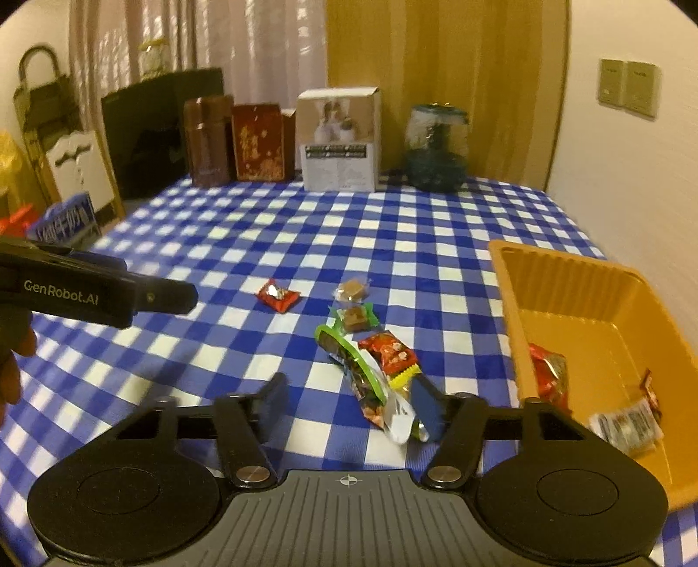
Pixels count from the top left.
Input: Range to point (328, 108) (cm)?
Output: 48.5 cm
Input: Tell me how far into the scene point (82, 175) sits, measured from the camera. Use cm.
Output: 101.6 cm
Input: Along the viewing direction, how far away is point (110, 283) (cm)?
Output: 10.9 cm
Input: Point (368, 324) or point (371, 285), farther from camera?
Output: point (371, 285)
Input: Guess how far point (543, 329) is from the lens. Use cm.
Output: 29.5 cm
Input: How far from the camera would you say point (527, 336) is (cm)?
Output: 28.9 cm
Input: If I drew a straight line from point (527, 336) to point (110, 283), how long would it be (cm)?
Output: 33.3 cm
